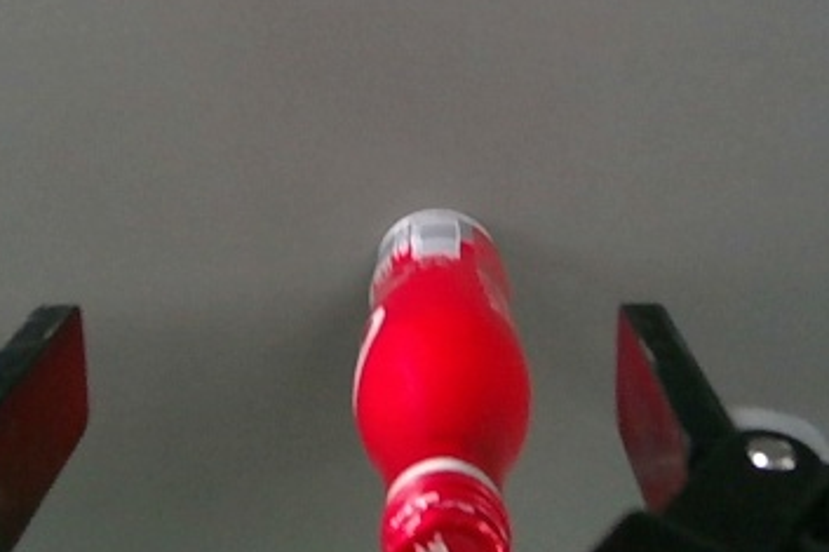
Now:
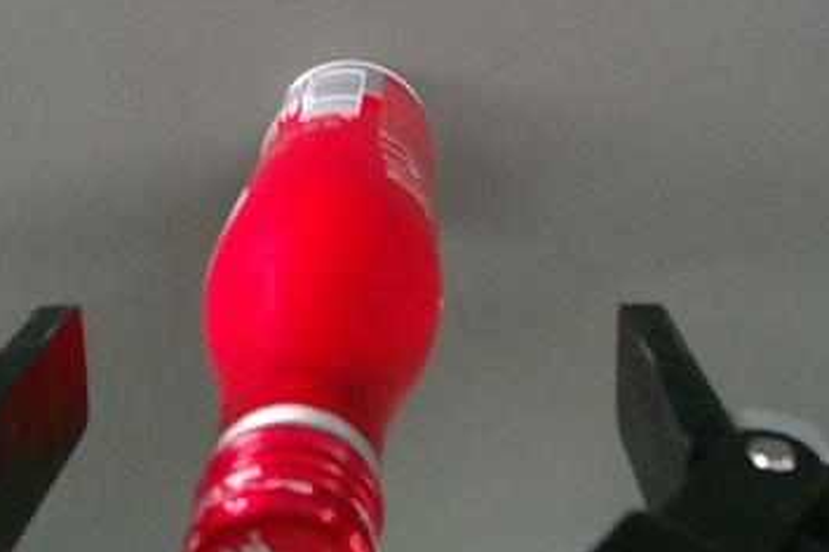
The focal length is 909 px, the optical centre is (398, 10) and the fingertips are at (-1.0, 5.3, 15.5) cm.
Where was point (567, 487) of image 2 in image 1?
out of view
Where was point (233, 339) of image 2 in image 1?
[385, 421]
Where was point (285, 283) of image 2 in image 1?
[420, 377]
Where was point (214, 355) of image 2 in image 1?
[367, 437]
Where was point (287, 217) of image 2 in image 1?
[415, 329]
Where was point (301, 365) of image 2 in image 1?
[441, 432]
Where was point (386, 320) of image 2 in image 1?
[494, 408]
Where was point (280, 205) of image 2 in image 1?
[409, 320]
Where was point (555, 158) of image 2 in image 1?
[604, 304]
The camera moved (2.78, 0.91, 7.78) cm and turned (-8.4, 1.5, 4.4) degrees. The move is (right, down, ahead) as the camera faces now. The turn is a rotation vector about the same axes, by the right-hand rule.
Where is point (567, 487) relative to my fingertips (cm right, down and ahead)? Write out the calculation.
In image 1: out of view, so can't triangulate
Estimated depth ≈ 33.6 cm
Right of the camera ≈ 6.3 cm
Down from the camera ≈ 17.8 cm
Offset = (right, down, depth) − fingertips = (6.3, 17.8, 33.6) − (-1.0, 5.3, 15.5) = (7.3, 12.5, 18.1) cm
Would closing now pinch that exact spot? no
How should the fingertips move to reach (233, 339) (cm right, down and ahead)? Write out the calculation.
In image 1: (385, 421)
Lens distortion: small
Without the rotation = (385, 421) rotated by (8.4, -1.5, -4.4) degrees = (387, 270)
Parallax in x = 387 − 233 = 154 px
Pixels from centre = 387 − 398 = -11 px
Depth = (focal length × move right − pixels from centre × move ahead) ÷ parallax = (909 × 2.78 − (-11) × 7.78) ÷ 154 = (2527.02 − (-85.58)) ÷ 154 = 2612.6 ÷ 154 = 17.0 cm
Right of the camera = (x − centre x) × depth ÷ focal length = (233 − 398) × 17.0 ÷ 909 = -3.1 cm
Down from the camera = (y − centre y) × depth ÷ focal length = (339 − 10) × 17.0 ÷ 909 = 6.2 cm
Offset = (right, down, depth) − fingertips = (-3.1, 6.2, 17.0) − (-1.0, 5.3, 15.5) = (-2.1, 0.9, 1.5) cm
Would closing now pinch that exact spot? maybe
